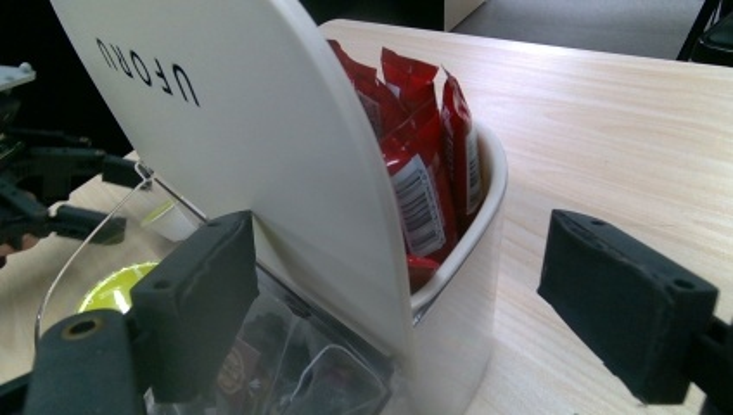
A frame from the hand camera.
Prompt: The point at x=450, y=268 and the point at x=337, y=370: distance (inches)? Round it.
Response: 2 in

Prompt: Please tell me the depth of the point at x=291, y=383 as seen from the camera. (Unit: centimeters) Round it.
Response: 12 cm

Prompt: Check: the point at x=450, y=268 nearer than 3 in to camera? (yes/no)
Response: No

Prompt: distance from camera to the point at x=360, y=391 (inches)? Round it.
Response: 4 in

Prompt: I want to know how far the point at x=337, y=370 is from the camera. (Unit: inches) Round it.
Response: 4 in

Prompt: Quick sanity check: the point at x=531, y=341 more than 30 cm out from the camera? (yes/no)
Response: No

